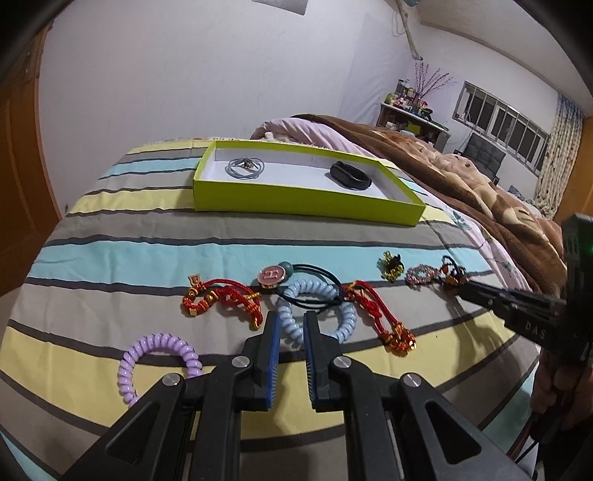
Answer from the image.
Prompt: Which of the two, pixel (150,297) or the striped bedspread @ (148,255), is further from the camera?
Response: The striped bedspread @ (148,255)

Prompt: Which one's further back, the green tray @ (304,205) or pixel (165,240)?
Response: The green tray @ (304,205)

Prompt: Estimate the distance between the camera and pixel (223,162).
Response: 313 mm

Prompt: Between pixel (198,338) and pixel (223,238), which is at greater depth?
Response: Pixel (223,238)

Prompt: What's the range from the camera to pixel (364,154)?
Response: 583 mm

Prompt: Pixel (427,197) is less than 200 mm from camera, true? True or false?
Response: False

Prompt: How far is the striped bedspread @ (148,255) from the green tray @ (304,205)?
Response: 157 mm

